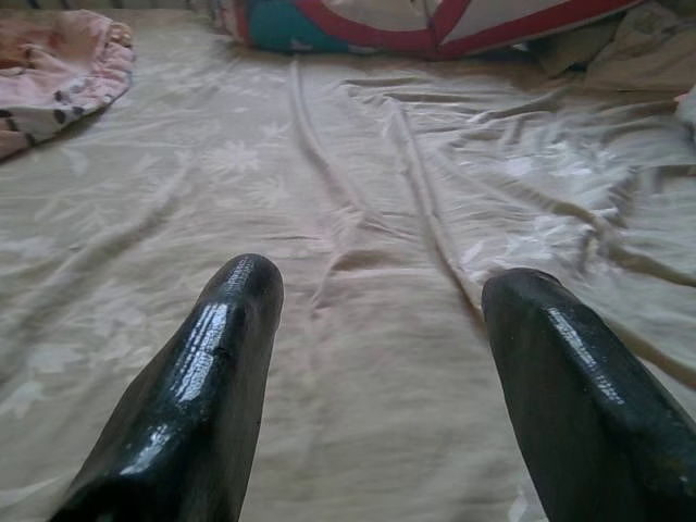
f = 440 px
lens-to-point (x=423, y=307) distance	0.371 m.
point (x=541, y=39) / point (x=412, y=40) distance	0.251 m.
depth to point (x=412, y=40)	0.866 m.
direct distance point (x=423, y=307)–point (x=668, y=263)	0.251 m.
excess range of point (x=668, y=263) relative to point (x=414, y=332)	0.064 m.
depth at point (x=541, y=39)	0.849 m.
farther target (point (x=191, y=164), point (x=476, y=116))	Point (x=476, y=116).
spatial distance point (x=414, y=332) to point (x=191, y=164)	0.393 m.
